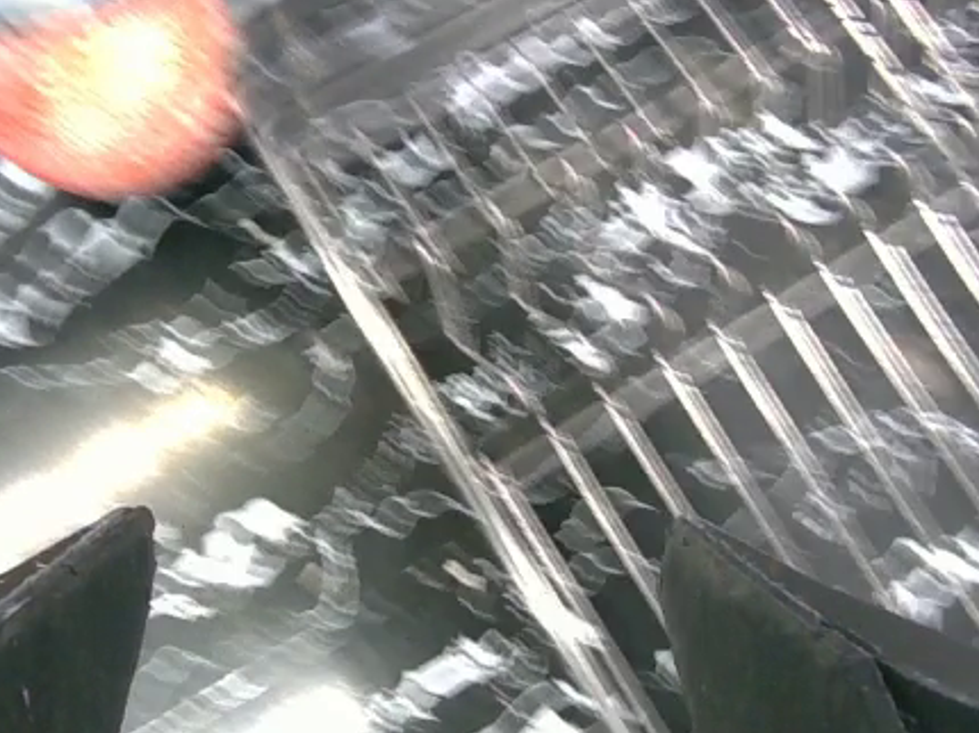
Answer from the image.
Turn this picture through a half turn: is the orange-patterned bowl @ (105, 101) then on the left or right of it?
Options: left | right
right
Taking x to grow rightward, would the offset dx = x_centre - x_object for the orange-patterned bowl @ (105, 101) be positive or negative?
Options: negative | positive
positive
